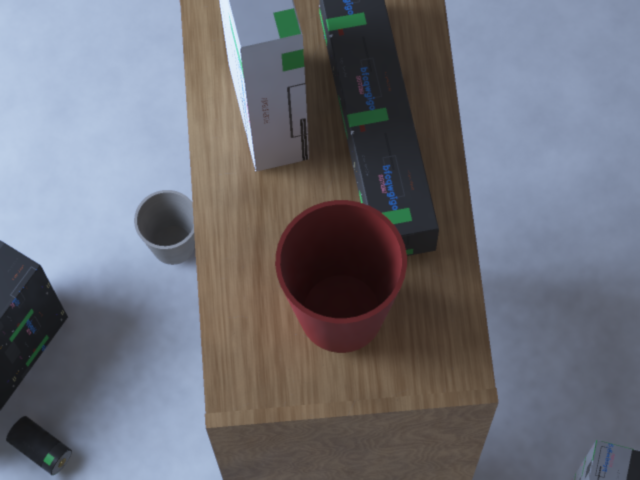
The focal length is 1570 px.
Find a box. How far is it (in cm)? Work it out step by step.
Pixel: (379, 118)
Opposite edges: (346, 132), (412, 117)
Apparent span = √((412 − 346)² + (132 − 117)²) = 68 px
Real span ≈ 4.4 cm
Depth = focal length × real span ÷ apparent span = 1570 × 4.4 ÷ 68 = 101.6 cm
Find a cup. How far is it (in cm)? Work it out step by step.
Pixel: (341, 272)
Opposite edges: (278, 242), (393, 301)
Apparent span = √((393 − 278)² + (301 − 242)²) = 129 px
Real span ≈ 7.7 cm
Depth = focal length × real span ÷ apparent span = 1570 × 7.7 ÷ 129 = 93.7 cm
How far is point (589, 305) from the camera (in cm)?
168.7
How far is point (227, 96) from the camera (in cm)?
107.6
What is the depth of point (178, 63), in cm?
179.9
